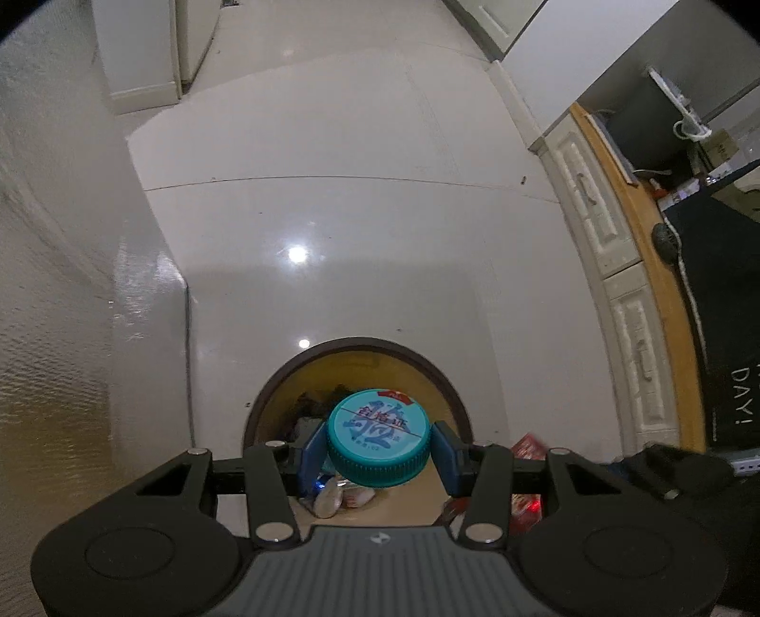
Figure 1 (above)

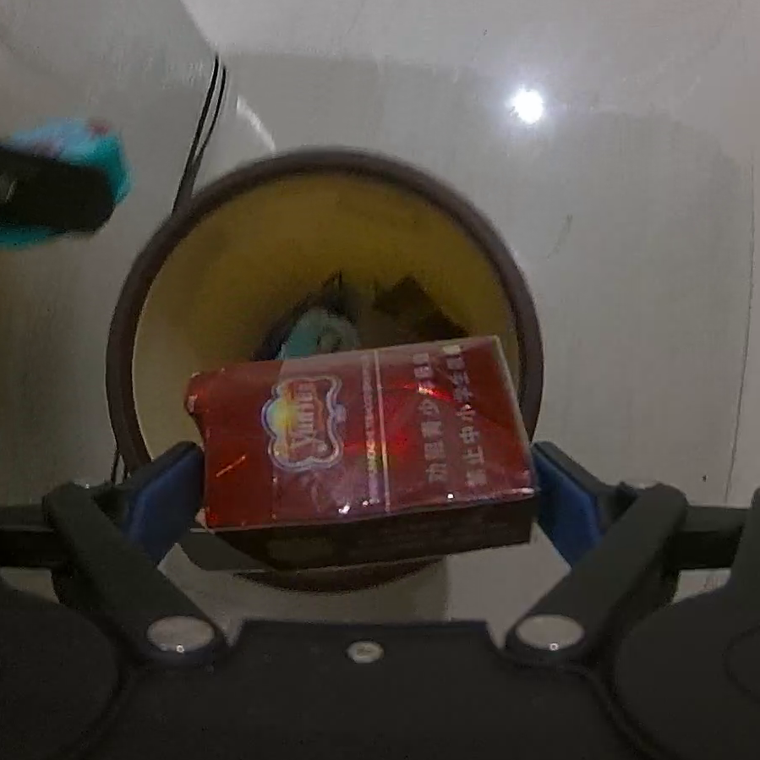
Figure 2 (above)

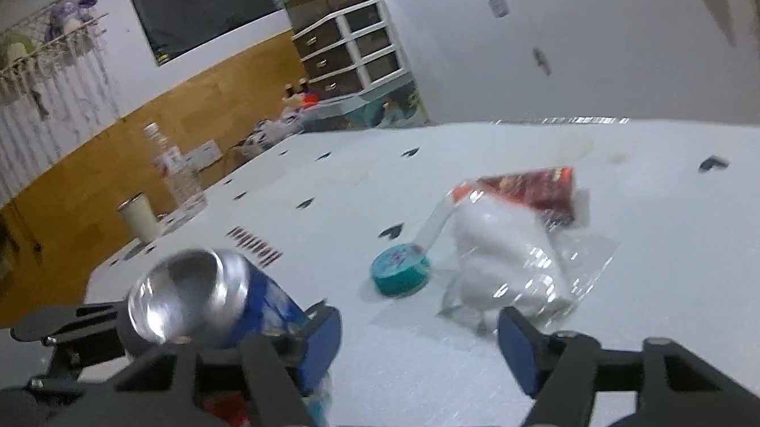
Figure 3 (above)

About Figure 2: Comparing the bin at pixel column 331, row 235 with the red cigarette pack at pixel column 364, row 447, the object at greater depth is the bin.
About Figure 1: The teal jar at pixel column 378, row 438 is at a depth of 5 inches.
